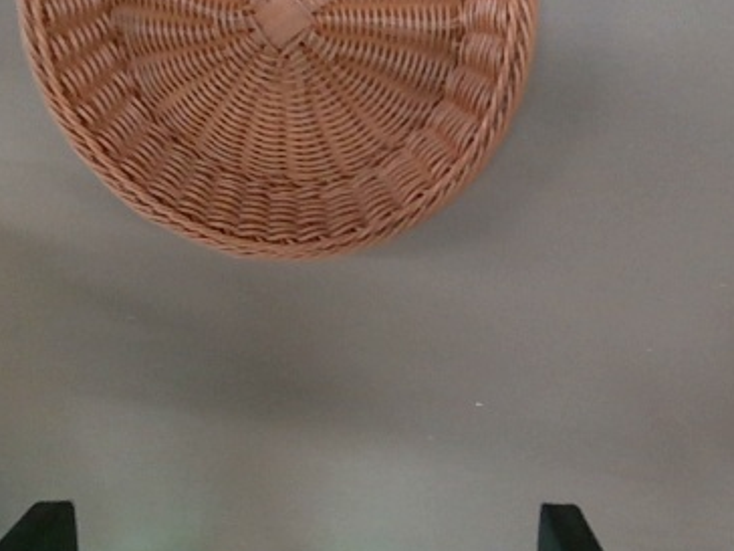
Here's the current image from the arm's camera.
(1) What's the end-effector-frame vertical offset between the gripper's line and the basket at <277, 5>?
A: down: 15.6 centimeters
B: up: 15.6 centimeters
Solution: B
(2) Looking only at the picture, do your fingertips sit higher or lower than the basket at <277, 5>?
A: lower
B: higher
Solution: A
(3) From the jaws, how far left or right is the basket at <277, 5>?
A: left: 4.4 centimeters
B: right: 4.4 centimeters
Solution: A
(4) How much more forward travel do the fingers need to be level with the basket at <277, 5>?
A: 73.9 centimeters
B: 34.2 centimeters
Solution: B
